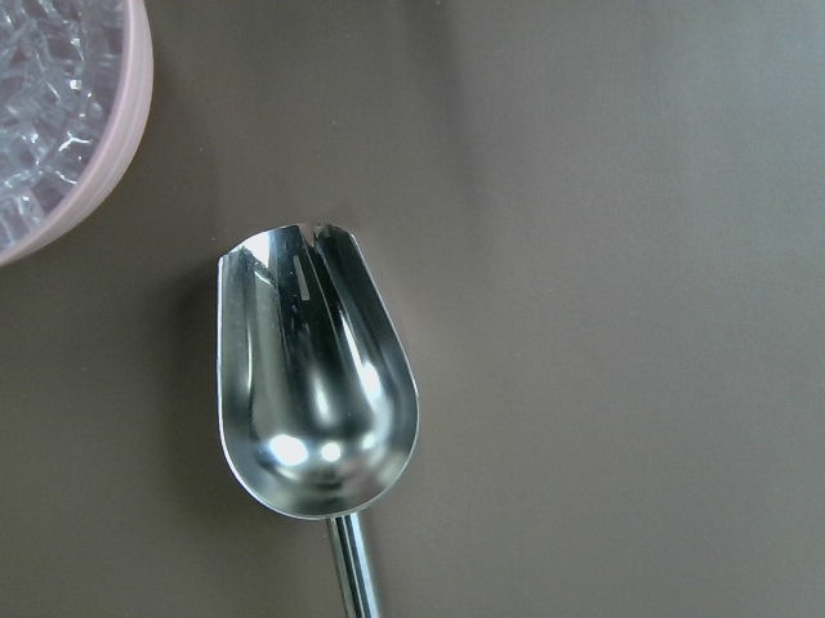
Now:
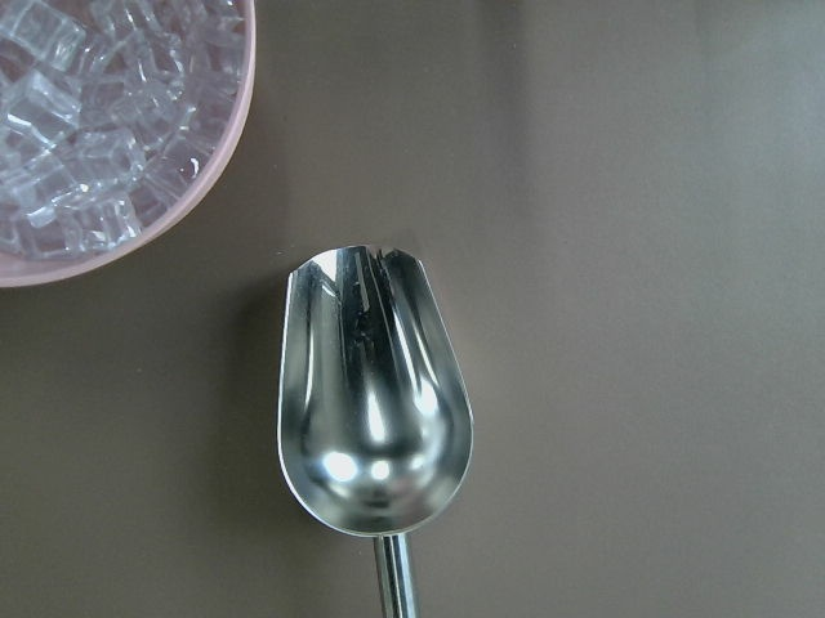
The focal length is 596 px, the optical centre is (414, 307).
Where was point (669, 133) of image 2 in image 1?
[608, 81]
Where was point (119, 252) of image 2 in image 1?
[17, 248]
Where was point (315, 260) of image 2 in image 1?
[245, 244]
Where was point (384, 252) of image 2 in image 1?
[317, 231]
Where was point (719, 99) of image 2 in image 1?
[659, 41]
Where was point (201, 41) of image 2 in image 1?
[97, 25]
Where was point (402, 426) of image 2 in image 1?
[350, 406]
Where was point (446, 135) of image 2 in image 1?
[374, 103]
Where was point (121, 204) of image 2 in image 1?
[25, 199]
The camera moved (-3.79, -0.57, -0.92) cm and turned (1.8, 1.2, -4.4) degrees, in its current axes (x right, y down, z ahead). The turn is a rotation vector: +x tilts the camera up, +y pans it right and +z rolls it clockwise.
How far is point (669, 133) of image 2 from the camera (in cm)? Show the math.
In image 1: (608, 81)
Lens distortion: small
With the camera's turn undone = (608, 81) rotated by (-1.8, -1.2, 4.4) degrees = (608, 118)
Parallax in x = 608 - 669 = -61 px
Pixels from centre = 608 - 414 = 194 px
Depth = (focal length * move right - pixels from centre * move ahead) / parallax = (596 * (-3.79) - 194 * (-0.92)) / (-61) = (-2258.84 - (-178.48)) / (-61) = -2080.36 / (-61) = 34.1 cm
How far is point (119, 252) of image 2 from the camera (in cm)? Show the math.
In image 1: (17, 248)
Lens distortion: small
With the camera's turn undone = (17, 248) rotated by (-1.8, -1.2, 4.4) degrees = (5, 235)
Parallax in x = 5 - 119 = -114 px
Pixels from centre = 5 - 414 = -409 px
Depth = (focal length * move right - pixels from centre * move ahead) / parallax = (596 * (-3.79) - (-409) * (-0.92)) / (-114) = (-2258.84 - 376.28) / (-114) = -2635.12 / (-114) = 23.1 cm
